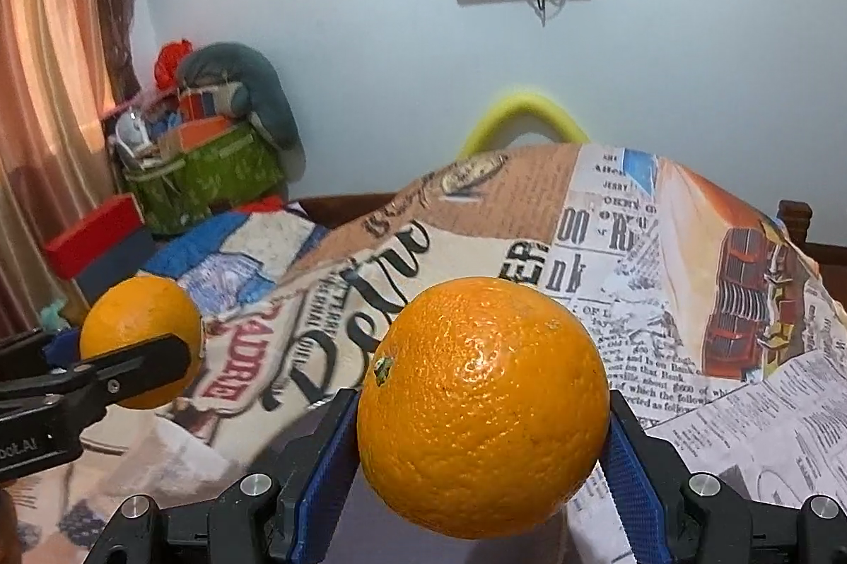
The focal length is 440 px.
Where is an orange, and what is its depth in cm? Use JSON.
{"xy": [486, 398], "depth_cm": 7.9}
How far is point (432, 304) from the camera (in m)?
0.099
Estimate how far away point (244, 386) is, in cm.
31.7
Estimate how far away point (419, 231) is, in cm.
48.2
